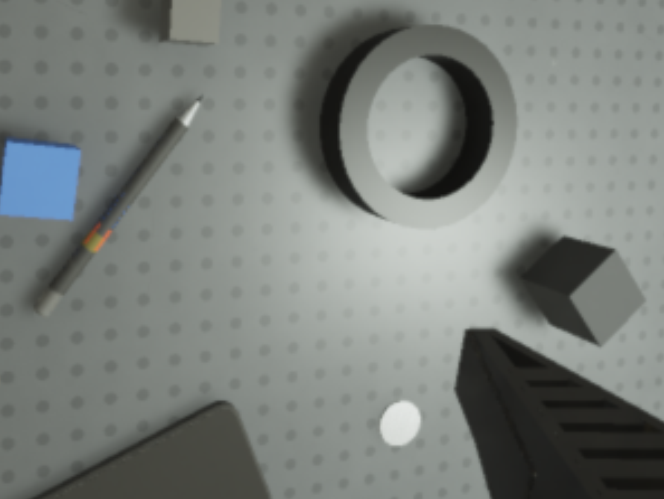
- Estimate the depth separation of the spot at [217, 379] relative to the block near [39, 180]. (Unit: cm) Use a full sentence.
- Compared with the block near [39, 180], the spot at [217, 379] is farther from the lens by 9 centimeters.
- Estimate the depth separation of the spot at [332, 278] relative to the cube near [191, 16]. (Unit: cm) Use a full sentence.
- Compared with the cube near [191, 16], the spot at [332, 278] is farther from the lens by 9 centimeters.
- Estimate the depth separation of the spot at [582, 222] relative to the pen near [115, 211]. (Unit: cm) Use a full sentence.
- Compared with the pen near [115, 211], the spot at [582, 222] is farther from the lens by 14 centimeters.
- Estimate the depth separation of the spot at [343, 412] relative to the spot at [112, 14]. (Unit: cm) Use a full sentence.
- Compared with the spot at [112, 14], the spot at [343, 412] is farther from the lens by 10 centimeters.
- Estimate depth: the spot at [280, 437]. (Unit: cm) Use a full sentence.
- The range from the camera to the spot at [280, 437] is 40 centimeters.
